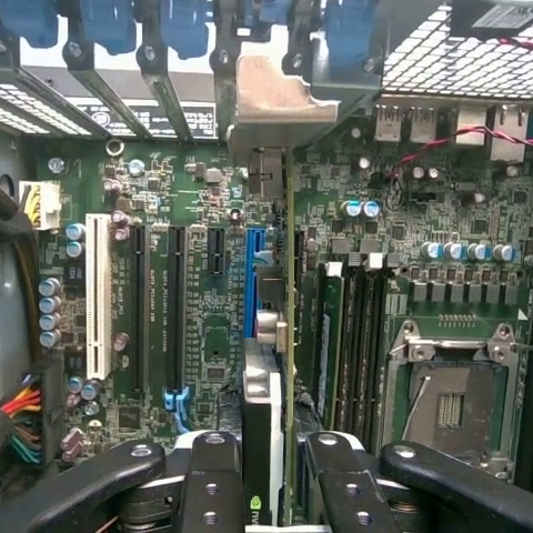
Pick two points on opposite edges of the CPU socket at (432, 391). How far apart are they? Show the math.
True size ≈ 7.9 cm
Endpoints: (385, 387), (516, 399)
Apparent size = sqrt((516 - 385)^2 + (399 - 387)^2) = 132 px
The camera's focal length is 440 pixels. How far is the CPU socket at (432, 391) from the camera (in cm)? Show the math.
Distance = focal length * true size / apparent size = 440 * 7.9 / 132 = 26.3 cm
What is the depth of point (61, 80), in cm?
13.5
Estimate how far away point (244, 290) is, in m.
0.235
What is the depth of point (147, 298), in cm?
23.6
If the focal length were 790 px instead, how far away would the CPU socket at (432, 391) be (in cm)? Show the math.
Distance = focal length * true size / apparent size = 790 * 7.9 / 132 = 47.3 cm
